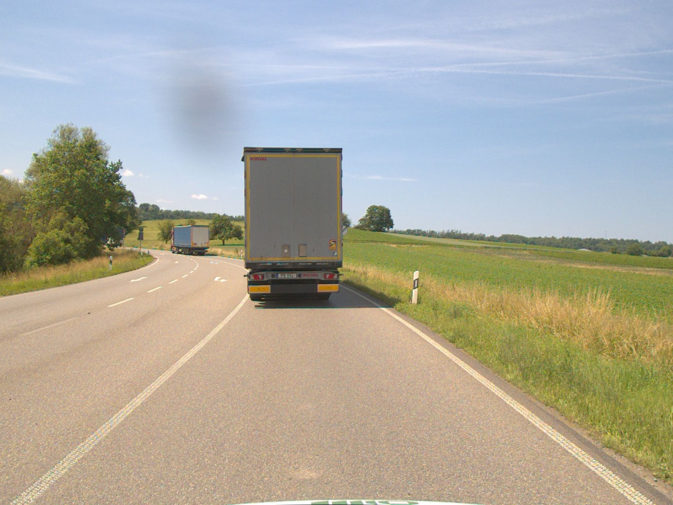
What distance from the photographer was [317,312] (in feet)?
54.7

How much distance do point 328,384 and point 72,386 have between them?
2887 mm

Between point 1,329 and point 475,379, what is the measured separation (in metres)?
9.45

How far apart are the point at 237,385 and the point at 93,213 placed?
71131 mm

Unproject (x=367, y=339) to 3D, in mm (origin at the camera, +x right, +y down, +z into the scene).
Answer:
(528, 1420, 11652)

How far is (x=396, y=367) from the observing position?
9.00 meters

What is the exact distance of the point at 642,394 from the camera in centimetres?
706

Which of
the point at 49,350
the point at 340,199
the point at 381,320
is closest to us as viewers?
the point at 49,350

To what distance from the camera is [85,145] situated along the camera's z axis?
77963 millimetres

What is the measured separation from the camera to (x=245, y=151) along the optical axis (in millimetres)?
16602

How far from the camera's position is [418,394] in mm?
7316

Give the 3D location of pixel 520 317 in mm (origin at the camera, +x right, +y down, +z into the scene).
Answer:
(3707, 1255, 13705)

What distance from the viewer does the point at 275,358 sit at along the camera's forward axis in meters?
9.64

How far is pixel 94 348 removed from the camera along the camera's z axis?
34.2 feet

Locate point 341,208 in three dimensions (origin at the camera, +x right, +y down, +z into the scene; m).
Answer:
(0.15, -1.20, 19.52)

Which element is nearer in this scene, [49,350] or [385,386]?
[385,386]

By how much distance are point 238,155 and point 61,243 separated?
3890 cm

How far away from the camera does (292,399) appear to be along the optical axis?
7.03m

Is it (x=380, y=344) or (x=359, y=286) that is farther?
(x=359, y=286)

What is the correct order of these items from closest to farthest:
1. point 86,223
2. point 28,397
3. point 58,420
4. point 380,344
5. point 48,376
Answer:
point 58,420 < point 28,397 < point 48,376 < point 380,344 < point 86,223

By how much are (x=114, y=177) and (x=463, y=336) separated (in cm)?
7283

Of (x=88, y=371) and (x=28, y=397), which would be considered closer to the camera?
(x=28, y=397)

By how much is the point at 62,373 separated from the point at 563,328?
26.7ft
